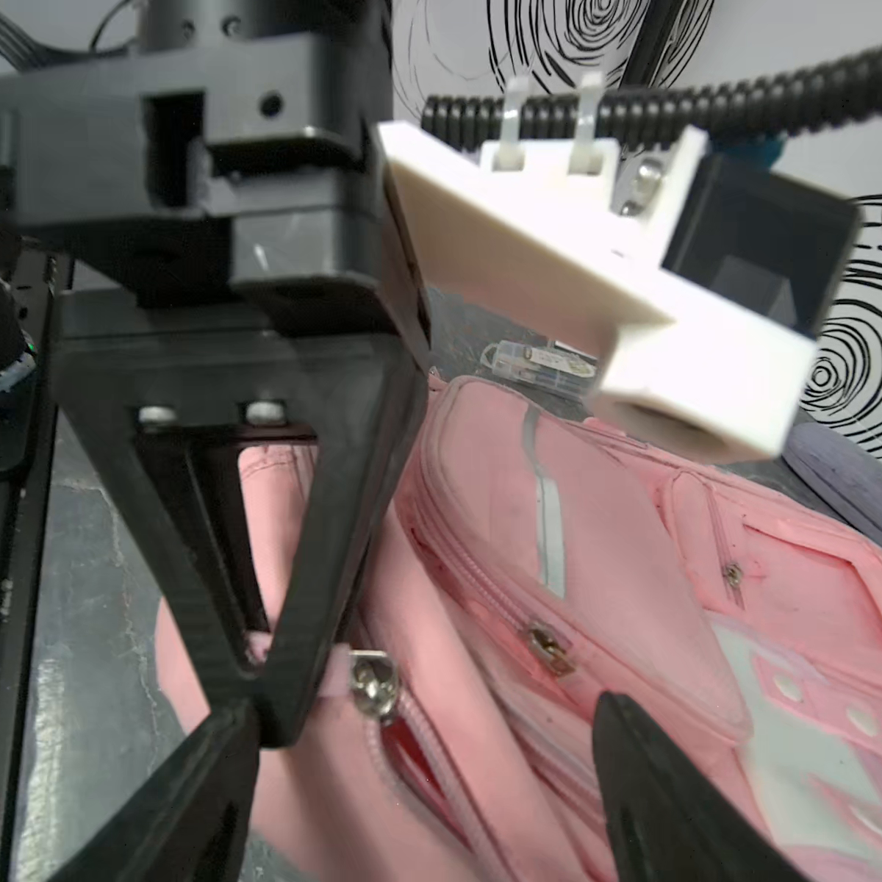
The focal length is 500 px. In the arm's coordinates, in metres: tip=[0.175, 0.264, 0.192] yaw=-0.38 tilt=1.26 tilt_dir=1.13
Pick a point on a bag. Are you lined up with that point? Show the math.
Bag: at (766, 619)
Spot straight below the gripper: (395, 764)
Gap right in the picture ≈ 0.253 m
Gap up in the picture ≈ 0.115 m
Picture right, in the arm's axes = (cos(yaw), sin(yaw)) = (cos(-0.38), sin(-0.38)) = (0.929, -0.371)
Picture up, in the arm's axes = (-sin(yaw), cos(yaw)) = (0.371, 0.929)
Move = gap right × picture right + gap up × picture up = 0.253 × (0.929, -0.371) + 0.115 × (0.371, 0.929) = (0.278, 0.013) m
Target = tip + move = (0.175, 0.264) + (0.278, 0.013) = (0.453, 0.277) m
Distance to move = √(0.278² + 0.013²) = 0.278 m
Lined up (within 0.02 m)? 0.278 ≥ 0.02, so no
